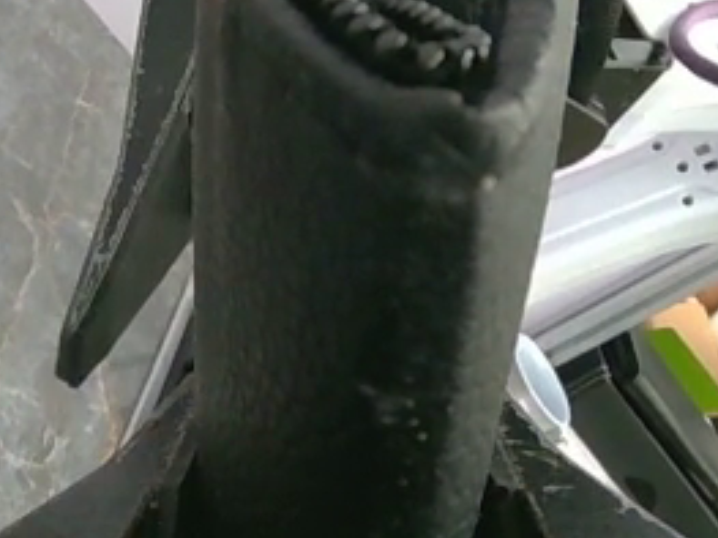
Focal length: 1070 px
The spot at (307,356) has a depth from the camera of 8 centimetres.
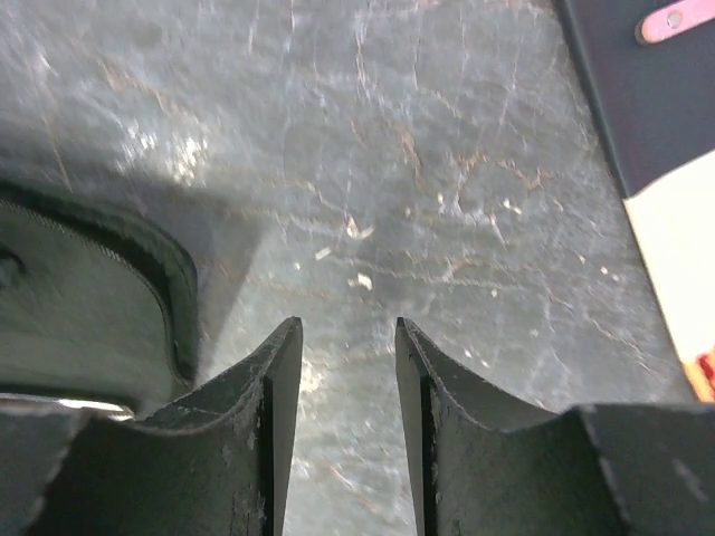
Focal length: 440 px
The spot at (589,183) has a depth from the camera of 20 centimetres.
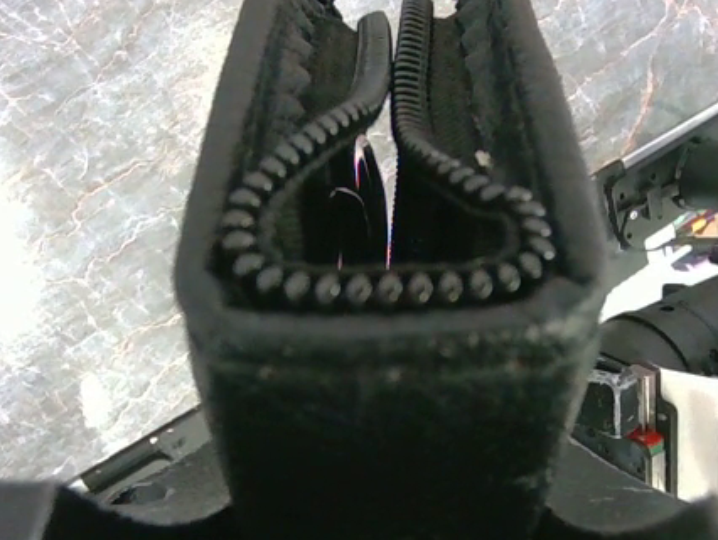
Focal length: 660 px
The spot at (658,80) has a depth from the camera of 56 centimetres.
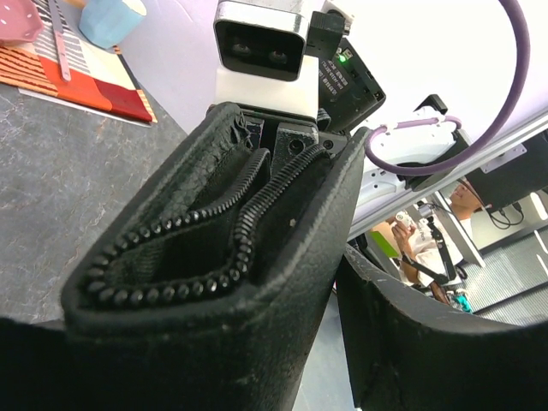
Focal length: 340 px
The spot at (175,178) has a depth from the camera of 8 centimetres.
